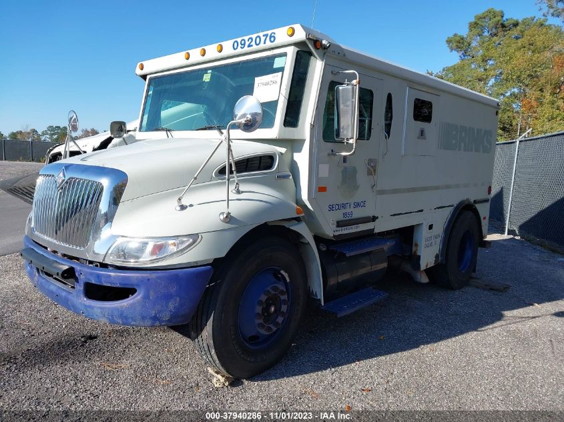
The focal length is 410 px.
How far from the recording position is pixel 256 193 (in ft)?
11.0

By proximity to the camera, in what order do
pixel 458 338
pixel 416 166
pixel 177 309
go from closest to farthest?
1. pixel 177 309
2. pixel 458 338
3. pixel 416 166

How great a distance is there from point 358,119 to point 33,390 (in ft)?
11.1

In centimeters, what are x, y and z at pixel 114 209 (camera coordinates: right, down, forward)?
(-116, -1, 287)

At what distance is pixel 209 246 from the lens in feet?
9.39

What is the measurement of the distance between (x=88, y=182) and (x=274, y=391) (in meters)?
2.12

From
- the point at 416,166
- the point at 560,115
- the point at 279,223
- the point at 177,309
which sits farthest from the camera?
the point at 560,115

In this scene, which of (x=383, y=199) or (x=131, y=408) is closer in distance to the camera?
(x=131, y=408)

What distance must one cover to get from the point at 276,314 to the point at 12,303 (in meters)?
3.23

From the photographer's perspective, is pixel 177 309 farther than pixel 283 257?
No

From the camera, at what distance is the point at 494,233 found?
1116 cm

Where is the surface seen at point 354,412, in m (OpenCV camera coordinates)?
(0.53, 1.47, 3.02)

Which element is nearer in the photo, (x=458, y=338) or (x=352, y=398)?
(x=352, y=398)

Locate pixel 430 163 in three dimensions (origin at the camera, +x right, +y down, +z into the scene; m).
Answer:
(1.97, -0.64, 5.48)

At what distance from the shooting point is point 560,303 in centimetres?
569

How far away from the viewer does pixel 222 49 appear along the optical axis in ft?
13.2

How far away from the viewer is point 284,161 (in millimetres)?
3732

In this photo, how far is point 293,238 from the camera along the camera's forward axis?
3.70 metres

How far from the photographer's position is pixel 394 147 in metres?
4.80

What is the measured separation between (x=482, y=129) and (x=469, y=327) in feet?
11.4

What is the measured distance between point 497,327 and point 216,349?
11.2 ft

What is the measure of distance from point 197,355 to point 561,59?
2514 cm

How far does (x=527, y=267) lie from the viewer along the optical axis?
7656 millimetres
